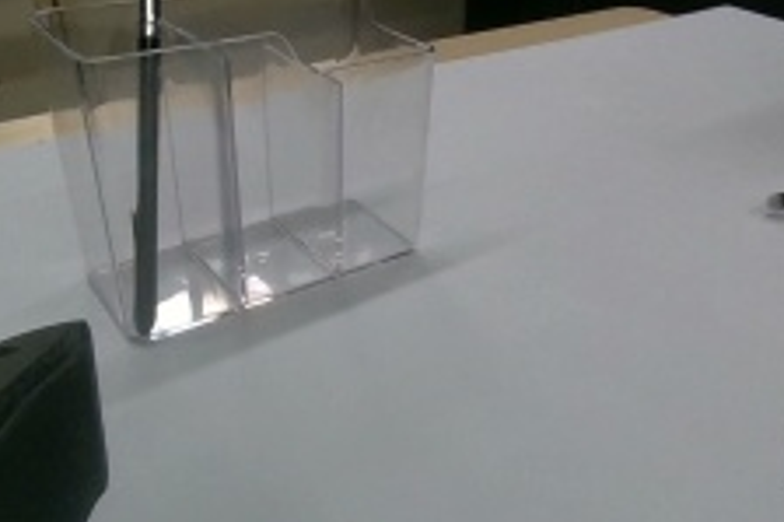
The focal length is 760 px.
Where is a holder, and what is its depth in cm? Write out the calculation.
Pixel: (292, 85)
Endpoints: (69, 181), (429, 106)
Size in pixels = √((429 - 69)² + (181 - 106)²) = 368 px
Real size ≈ 13.1 cm
Distance from the camera = focal length × real size / size in pixels = 760 × 13.1 / 368 = 27.1 cm
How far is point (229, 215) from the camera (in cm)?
25.8
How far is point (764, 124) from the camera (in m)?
0.456
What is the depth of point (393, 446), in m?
0.232
